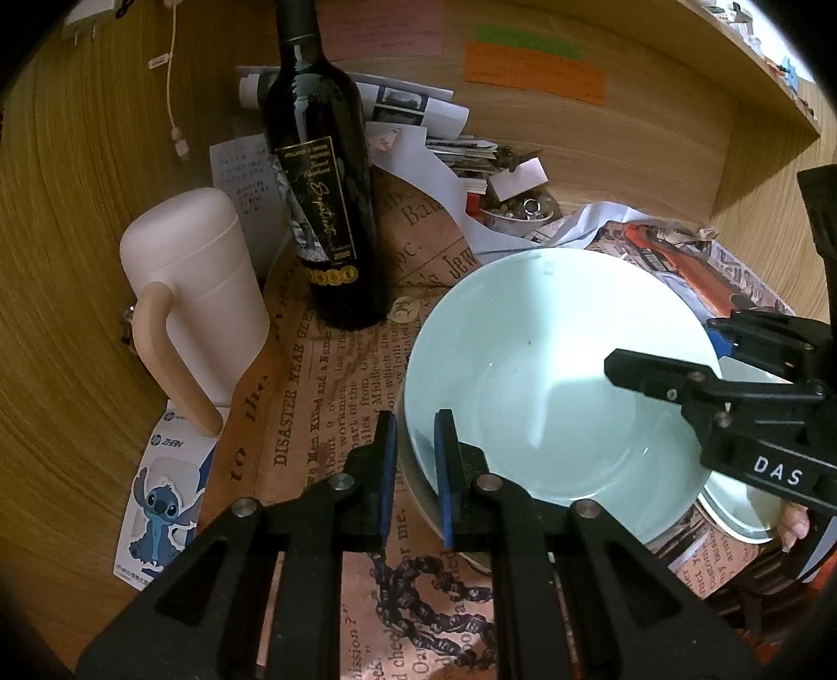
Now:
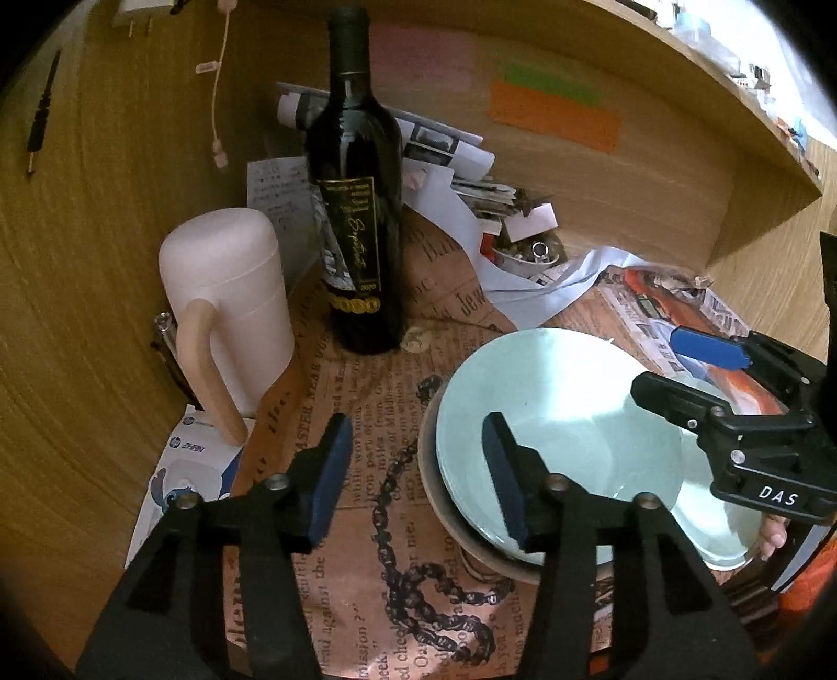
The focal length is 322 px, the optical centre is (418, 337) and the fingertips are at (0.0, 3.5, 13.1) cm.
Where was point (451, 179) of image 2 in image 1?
[425, 138]
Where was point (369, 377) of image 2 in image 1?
[355, 353]
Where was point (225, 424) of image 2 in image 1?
[194, 414]
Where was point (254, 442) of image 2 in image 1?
[230, 432]
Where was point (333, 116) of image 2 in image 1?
[286, 83]
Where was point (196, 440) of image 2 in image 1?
[176, 435]
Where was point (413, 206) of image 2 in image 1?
[385, 167]
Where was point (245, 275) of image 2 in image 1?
[200, 252]
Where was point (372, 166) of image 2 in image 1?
[332, 129]
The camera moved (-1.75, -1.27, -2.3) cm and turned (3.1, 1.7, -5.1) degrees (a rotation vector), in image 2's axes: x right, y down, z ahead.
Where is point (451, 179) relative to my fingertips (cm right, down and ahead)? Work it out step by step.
Match in image 1: (425, 138)
Lens distortion: large, but it mostly cancels out here
With the camera's turn undone = (425, 138) rotated by (-3.1, -1.7, 5.1) degrees = (432, 162)
Disparity in x = 432 − 451 = -19 px
Pixels from centre = 432 − 418 = 14 px
Depth = (focal length × move right − pixels from centre × move ahead) / disparity = (322 × (-1.75) − 14 × (-2.3)) / (-19) = (-563.5 − (-32.2)) / (-19) = -531.3 / (-19) = 28.0 cm
Right of the camera ≈ 3.2 cm
Down from the camera ≈ -15.0 cm
Offset = (right, down, depth) − fingertips = (3.2, -15.0, 28.0) − (0.0, 3.5, 13.1) = (3.2, -18.5, 14.9) cm
Between the fingers? no
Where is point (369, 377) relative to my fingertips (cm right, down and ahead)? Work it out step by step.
Match in image 1: (355, 353)
Lens distortion: small
With the camera's turn undone = (355, 353) rotated by (-3.1, -1.7, 5.1) degrees = (343, 365)
Disparity in x = 343 − 369 = -26 px
Pixels from centre = 343 − 418 = -75 px
Depth = (focal length × move right − pixels from centre × move ahead) / disparity = (322 × (-1.75) − (-75) × (-2.3)) / (-26) = (-563.5 − 172.5) / (-26) = -736 / (-26) = 28.3 cm
Right of the camera = (x − centre x) × depth / focal length = (369 − 418) × 28.3 / 322 = -4.3 cm
Down from the camera = (y − centre y) × depth / focal length = (377 − 337) × 28.3 / 322 = 3.5 cm
Offset = (right, down, depth) − fingertips = (-4.3, 3.5, 28.3) − (0.0, 3.5, 13.1) = (-4.3, 0.0, 15.2) cm
Between the fingers? no
